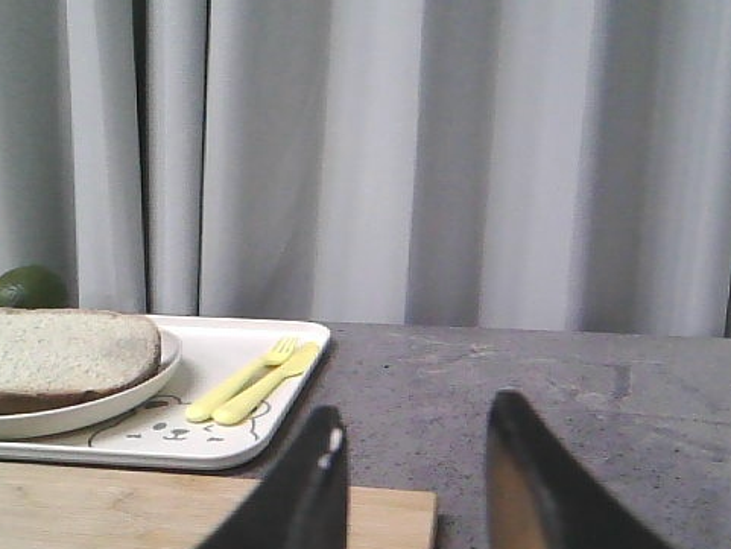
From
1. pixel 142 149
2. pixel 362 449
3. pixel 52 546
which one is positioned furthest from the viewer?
pixel 142 149

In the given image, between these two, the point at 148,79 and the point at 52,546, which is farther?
the point at 148,79

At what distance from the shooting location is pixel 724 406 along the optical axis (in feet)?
1.882

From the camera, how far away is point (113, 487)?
0.445 m

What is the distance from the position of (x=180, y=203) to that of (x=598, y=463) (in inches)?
19.14

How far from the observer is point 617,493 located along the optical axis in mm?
457

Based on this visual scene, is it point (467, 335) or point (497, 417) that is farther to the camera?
point (467, 335)

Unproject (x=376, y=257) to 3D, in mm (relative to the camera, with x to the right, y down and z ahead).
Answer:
(11, -18, 791)

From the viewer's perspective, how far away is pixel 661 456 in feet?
1.640

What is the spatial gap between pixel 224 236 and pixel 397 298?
191mm

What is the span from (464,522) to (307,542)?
0.372 m

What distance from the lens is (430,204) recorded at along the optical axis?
0.771 meters

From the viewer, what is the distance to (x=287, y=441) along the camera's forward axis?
529 millimetres

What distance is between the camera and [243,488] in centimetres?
44.0

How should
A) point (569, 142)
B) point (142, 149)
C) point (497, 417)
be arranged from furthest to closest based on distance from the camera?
1. point (142, 149)
2. point (569, 142)
3. point (497, 417)

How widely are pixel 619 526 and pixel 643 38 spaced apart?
2.421ft

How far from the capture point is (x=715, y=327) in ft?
2.439

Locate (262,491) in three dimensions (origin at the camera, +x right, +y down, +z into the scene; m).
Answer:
(-0.012, 0.025, 0.088)

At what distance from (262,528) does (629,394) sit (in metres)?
0.570

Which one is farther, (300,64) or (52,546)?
(300,64)

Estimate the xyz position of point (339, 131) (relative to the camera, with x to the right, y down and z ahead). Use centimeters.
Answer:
(-2.7, -15.2, 79.3)

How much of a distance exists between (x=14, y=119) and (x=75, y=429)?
0.404 metres

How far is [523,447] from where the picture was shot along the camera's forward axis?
0.310 ft
